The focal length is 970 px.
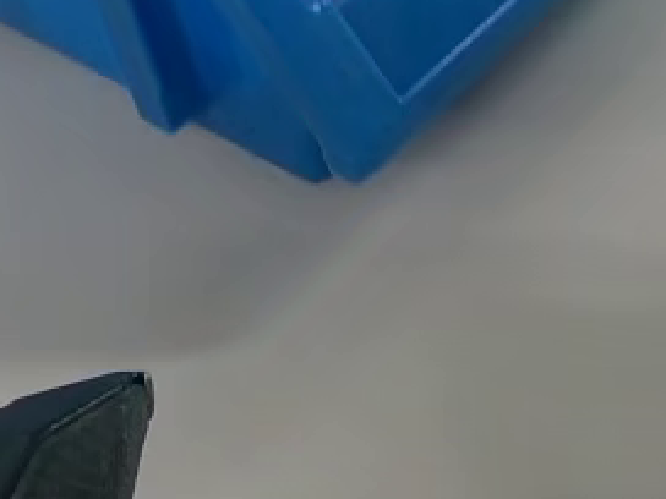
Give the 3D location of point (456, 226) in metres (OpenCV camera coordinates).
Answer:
(0.024, -0.004, 0.188)

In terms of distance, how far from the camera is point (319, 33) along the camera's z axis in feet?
0.573

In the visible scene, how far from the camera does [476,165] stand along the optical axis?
200mm

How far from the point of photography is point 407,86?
0.180 metres

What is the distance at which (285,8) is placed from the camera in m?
0.173

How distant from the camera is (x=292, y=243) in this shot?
0.637 ft

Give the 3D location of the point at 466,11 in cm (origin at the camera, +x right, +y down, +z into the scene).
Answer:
(2.5, -4.4, 18.4)

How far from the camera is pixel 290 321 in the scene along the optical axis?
0.587 feet

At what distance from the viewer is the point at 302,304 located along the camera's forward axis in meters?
0.181

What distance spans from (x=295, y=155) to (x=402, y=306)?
45 mm

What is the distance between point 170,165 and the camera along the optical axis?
221mm

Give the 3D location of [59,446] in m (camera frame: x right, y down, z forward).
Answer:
(-0.022, 0.016, 0.078)

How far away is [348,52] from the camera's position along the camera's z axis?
6.90 inches
